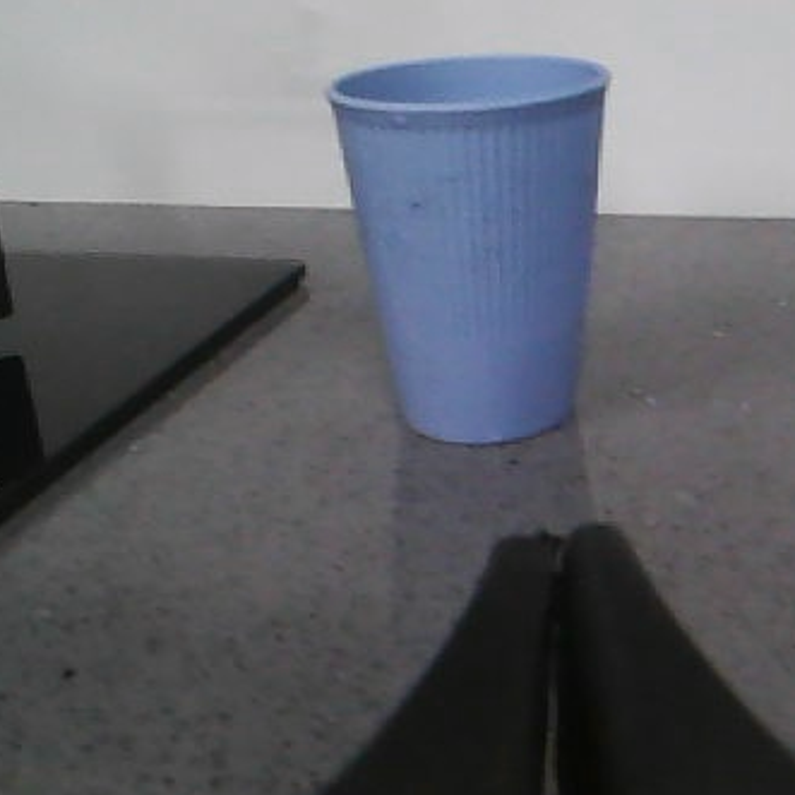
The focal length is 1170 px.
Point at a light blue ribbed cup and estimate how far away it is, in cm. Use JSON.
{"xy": [471, 152], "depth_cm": 30.5}
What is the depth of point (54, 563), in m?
0.303
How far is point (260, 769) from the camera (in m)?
0.231
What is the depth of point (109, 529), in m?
0.318
